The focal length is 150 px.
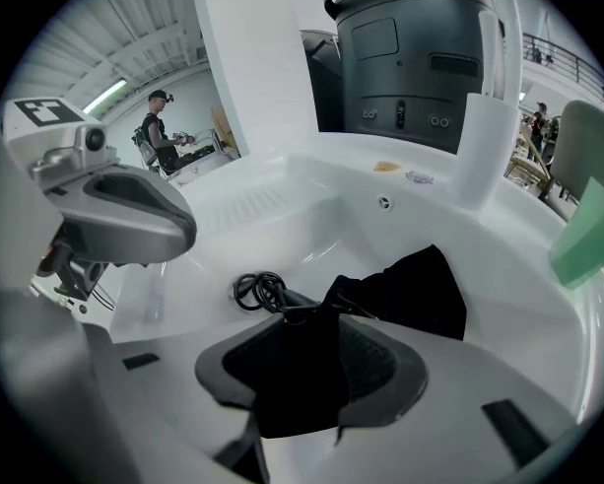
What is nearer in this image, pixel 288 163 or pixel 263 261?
pixel 263 261

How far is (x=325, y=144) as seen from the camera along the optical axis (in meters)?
0.331

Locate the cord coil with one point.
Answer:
(256, 289)

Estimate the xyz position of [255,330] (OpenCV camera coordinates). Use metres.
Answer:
(-0.025, 0.048, 0.073)

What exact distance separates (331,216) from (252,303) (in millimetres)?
207

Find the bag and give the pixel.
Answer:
(415,289)

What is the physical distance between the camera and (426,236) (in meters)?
0.150

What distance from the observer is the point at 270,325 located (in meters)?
0.081

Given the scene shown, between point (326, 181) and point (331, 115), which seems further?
point (331, 115)

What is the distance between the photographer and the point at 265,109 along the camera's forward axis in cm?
31.4

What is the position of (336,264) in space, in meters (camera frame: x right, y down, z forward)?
(0.063, 0.042, 0.266)

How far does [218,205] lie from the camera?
29.7 centimetres

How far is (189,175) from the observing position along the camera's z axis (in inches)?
20.92

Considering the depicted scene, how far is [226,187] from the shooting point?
345 mm

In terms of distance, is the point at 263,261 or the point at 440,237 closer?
the point at 440,237

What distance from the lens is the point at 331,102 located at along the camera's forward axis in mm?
487

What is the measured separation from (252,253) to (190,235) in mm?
159

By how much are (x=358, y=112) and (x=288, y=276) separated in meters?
0.593

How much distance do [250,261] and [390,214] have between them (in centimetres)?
22.7
